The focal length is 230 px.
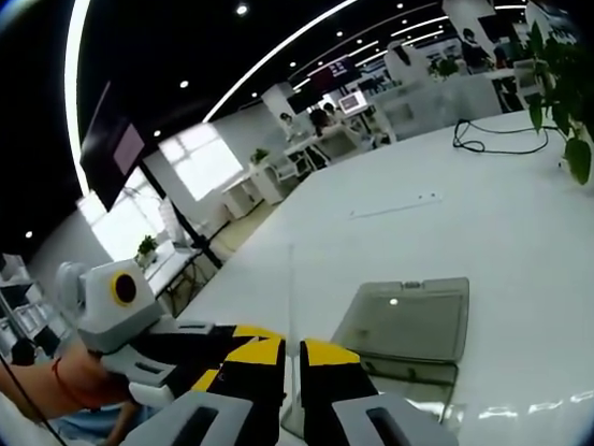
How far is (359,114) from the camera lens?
2.610 metres

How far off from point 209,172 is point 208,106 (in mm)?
1668

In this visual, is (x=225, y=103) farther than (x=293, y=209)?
Yes

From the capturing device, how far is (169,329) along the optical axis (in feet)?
0.521

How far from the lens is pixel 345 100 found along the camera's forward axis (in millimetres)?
2522

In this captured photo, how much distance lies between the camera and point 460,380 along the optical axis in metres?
0.146

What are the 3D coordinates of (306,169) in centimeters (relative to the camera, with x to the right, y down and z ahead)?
(15.8, -87.7, 363.8)

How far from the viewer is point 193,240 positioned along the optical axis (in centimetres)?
94.5

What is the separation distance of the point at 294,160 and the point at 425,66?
98.20 inches

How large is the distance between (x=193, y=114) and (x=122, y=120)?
4.990m

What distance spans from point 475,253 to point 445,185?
24.9 centimetres

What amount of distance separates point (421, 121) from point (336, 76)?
6.166 feet

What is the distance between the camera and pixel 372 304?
287mm

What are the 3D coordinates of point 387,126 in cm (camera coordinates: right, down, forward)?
(71.1, -77.4, 158.9)

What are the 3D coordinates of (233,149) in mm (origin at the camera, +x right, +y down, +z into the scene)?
(-1629, -1914, 5544)

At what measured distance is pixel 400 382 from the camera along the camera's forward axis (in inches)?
7.43

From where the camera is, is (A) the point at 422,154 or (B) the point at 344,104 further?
(B) the point at 344,104

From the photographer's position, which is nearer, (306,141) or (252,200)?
(306,141)

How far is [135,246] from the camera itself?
3712 mm

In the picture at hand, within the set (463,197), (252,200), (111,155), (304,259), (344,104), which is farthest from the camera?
(252,200)

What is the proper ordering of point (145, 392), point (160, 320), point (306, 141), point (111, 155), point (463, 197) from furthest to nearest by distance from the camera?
point (306, 141) > point (111, 155) > point (463, 197) > point (160, 320) > point (145, 392)

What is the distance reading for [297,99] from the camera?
3.441 m

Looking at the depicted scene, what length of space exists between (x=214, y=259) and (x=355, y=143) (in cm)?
159.0
